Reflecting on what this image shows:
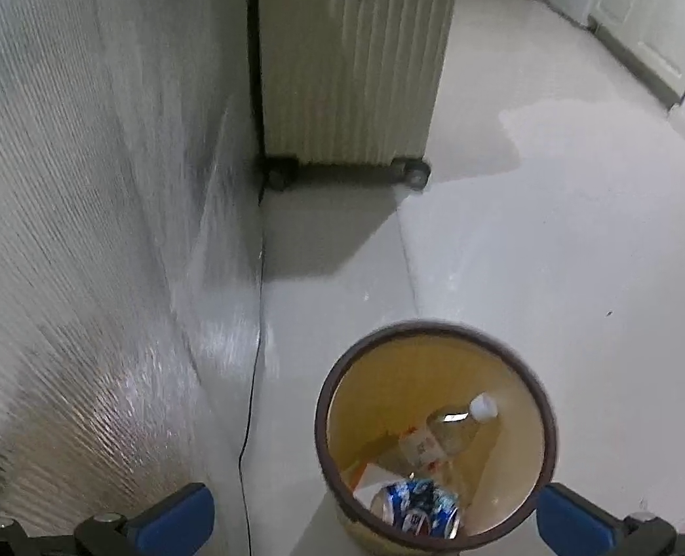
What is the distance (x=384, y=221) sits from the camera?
3.271ft

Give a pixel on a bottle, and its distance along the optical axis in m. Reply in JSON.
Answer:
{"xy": [457, 424], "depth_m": 0.550}

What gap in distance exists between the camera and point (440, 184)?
3.570 ft

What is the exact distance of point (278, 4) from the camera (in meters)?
0.744

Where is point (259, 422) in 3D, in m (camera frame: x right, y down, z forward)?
(-0.128, 0.214, 0.710)

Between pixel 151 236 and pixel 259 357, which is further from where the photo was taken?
pixel 259 357

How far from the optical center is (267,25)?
77.3cm

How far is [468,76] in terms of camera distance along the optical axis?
148.2cm

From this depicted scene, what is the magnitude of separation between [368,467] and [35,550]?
553 mm

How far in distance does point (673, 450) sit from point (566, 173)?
753mm

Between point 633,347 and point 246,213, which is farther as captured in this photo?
point 633,347

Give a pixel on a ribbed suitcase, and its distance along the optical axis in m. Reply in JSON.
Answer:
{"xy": [354, 53], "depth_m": 0.831}

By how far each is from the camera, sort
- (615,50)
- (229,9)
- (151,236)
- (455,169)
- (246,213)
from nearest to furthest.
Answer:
(151,236) < (229,9) < (246,213) < (455,169) < (615,50)

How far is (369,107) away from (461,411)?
0.629 m

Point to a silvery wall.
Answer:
(16,192)

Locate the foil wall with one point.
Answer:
[49,222]

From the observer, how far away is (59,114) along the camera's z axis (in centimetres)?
15.0

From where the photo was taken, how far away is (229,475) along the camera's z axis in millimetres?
526

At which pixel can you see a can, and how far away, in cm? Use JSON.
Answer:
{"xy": [417, 500], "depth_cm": 50.8}

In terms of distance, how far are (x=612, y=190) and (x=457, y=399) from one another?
2.986ft

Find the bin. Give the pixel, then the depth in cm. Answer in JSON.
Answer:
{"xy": [533, 381], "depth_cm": 48.3}

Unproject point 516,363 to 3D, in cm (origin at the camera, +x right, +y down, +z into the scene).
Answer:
(18.7, 8.8, 49.9)

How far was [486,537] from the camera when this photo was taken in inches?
14.86
